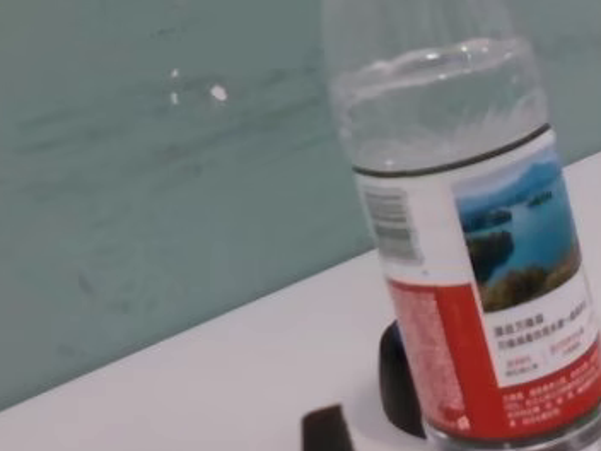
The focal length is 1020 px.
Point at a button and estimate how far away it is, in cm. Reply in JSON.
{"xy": [395, 374], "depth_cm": 40.8}
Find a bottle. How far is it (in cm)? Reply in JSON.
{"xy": [470, 195], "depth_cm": 29.2}
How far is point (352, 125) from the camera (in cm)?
30.8
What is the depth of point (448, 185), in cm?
29.2
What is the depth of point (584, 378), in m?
0.314
